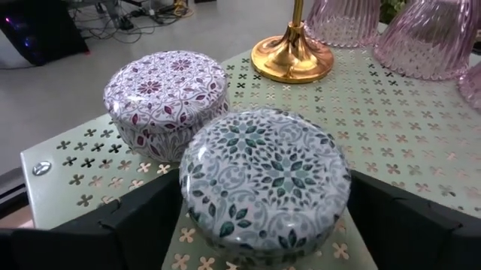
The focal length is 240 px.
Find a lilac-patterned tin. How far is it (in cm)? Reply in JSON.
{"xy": [166, 94], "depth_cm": 11.3}
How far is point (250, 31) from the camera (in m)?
2.416
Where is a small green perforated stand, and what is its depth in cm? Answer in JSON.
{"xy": [421, 172], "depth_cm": 13.8}
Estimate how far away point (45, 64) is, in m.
2.141
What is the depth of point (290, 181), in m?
0.079
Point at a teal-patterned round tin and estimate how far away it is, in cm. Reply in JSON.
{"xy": [267, 180], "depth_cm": 7.9}
